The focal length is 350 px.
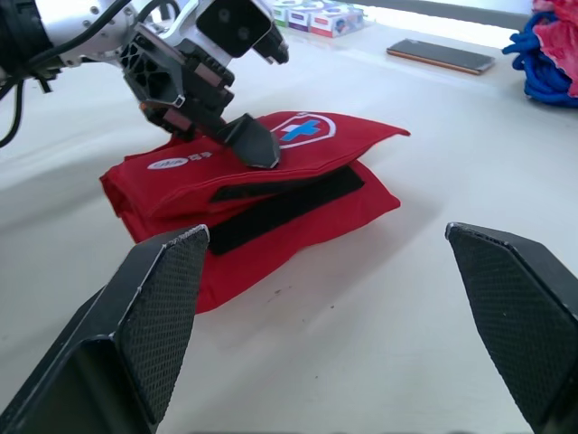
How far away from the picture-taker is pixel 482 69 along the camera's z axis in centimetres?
51.1

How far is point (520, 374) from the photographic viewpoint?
0.232ft

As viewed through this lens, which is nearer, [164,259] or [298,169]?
[164,259]

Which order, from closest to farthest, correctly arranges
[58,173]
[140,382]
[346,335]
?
1. [140,382]
2. [346,335]
3. [58,173]

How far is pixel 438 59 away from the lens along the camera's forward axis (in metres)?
0.544

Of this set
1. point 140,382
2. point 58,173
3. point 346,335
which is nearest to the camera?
point 140,382

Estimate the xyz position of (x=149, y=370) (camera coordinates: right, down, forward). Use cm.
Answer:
(-2.6, 2.8, 6.4)

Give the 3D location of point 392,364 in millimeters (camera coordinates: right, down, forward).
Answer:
(57, 83, 198)

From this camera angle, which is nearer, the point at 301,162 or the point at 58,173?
the point at 301,162

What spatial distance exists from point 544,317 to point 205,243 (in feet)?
0.261

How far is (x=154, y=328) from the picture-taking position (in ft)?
0.218

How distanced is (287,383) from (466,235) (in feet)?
0.467

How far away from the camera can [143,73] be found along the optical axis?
0.218 meters

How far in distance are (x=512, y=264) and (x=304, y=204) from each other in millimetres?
184

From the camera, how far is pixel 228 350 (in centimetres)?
21.0

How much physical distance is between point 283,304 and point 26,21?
0.928 feet

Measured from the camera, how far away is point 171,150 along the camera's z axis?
10.84 inches

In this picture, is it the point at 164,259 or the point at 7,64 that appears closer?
the point at 164,259

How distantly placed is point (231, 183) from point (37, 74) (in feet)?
0.679

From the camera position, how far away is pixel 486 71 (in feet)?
1.714

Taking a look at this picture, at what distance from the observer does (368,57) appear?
0.580m

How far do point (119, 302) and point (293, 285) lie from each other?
0.615 feet

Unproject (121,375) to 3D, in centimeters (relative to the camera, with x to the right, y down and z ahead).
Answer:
(-2.9, 2.6, 5.9)
